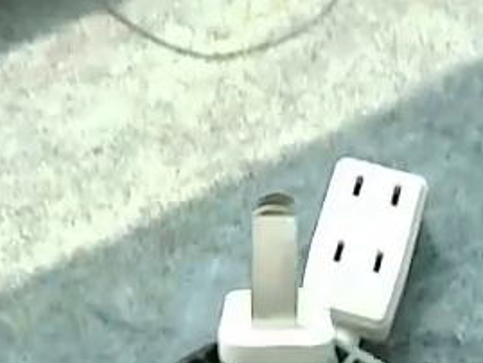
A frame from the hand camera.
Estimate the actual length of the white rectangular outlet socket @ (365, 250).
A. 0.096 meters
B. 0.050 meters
B
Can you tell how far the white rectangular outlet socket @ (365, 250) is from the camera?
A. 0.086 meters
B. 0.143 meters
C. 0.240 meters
C
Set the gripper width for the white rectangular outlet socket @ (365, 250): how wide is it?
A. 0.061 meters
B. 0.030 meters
B
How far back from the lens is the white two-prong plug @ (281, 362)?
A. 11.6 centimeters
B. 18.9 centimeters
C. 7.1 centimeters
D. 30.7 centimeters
A
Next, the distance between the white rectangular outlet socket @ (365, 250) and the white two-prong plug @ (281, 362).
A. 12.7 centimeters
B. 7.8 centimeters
A
